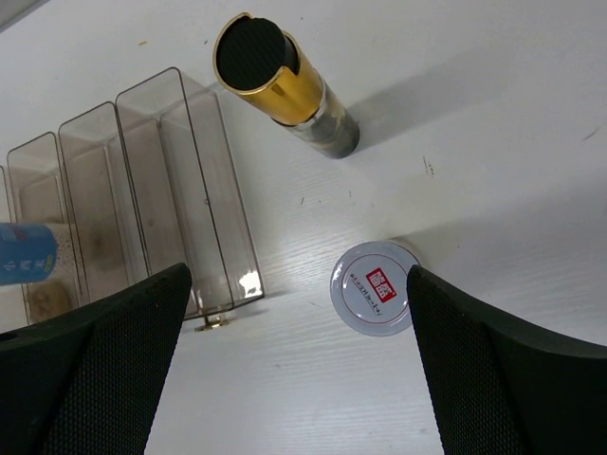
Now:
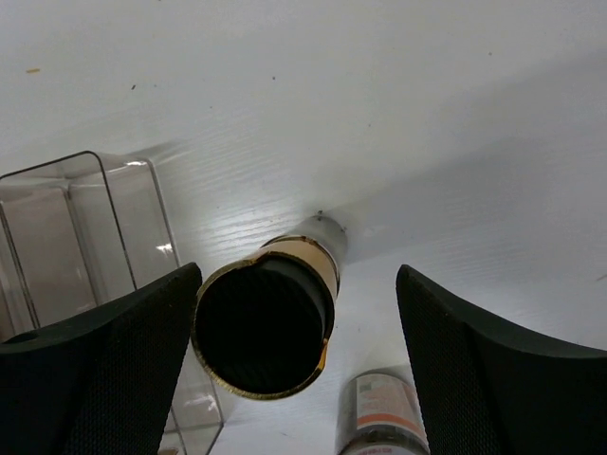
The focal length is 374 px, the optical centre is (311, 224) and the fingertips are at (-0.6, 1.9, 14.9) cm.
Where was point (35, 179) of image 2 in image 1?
[139, 106]
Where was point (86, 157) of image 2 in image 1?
[172, 76]
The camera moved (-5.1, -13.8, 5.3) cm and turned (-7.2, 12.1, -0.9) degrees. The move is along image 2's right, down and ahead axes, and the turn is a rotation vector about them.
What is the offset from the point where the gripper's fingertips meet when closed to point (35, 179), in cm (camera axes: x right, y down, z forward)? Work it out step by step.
Match in image 1: (139, 106)
Lens distortion: small
Without the rotation = (139, 106) rotated by (7.2, -12.1, 0.9) degrees = (20, 27)
Shift in y = 27 - 179 = -152 px
Pixels from centre = 27 - 224 = -197 px
Depth = (focal length * move down - pixels from centre * move ahead) / shift = (374 * (-13.8) - (-197) * 5.3) / (-152) = (-5161.2 - (-1044.1)) / (-152) = -4117.1 / (-152) = 27.1 cm
Right of the camera ~ -20.4 cm
Down from the camera ~ -3.3 cm
Offset = (right, down, depth) - fingertips = (-20.4, -3.3, 27.1) - (-0.6, 1.9, 14.9) = (-19.8, -5.2, 12.2) cm
Between the fingers? no
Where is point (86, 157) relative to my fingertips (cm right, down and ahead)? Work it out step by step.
Match in image 1: (172, 76)
Lens distortion: small
Without the rotation = (172, 76) rotated by (7.2, -12.1, 0.9) degrees = (63, -6)
Shift in y = -6 - 157 = -163 px
Pixels from centre = -6 - 224 = -230 px
Depth = (focal length * move down - pixels from centre * move ahead) / shift = (374 * (-13.8) - (-230) * 5.3) / (-163) = (-5161.2 - (-1219)) / (-163) = -3942.2 / (-163) = 24.2 cm
Right of the camera ~ -14.8 cm
Down from the camera ~ -4.4 cm
Offset = (right, down, depth) - fingertips = (-14.8, -4.4, 24.2) - (-0.6, 1.9, 14.9) = (-14.2, -6.3, 9.3) cm
Between the fingers? no
